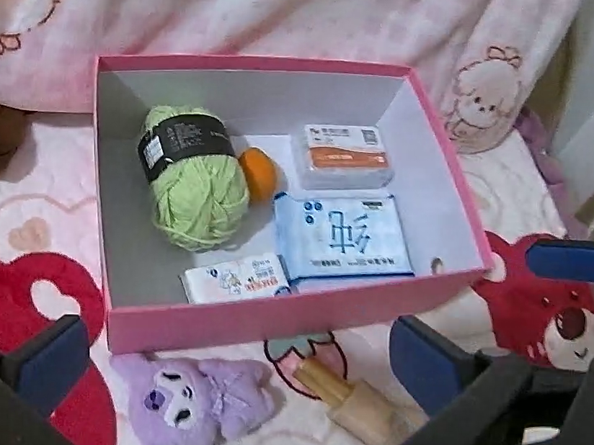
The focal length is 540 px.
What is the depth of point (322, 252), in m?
0.451
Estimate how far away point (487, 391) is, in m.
0.080
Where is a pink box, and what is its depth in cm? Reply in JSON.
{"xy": [262, 99], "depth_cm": 47.0}
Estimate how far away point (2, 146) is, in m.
0.445
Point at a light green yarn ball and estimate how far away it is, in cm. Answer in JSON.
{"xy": [202, 193], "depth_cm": 39.3}
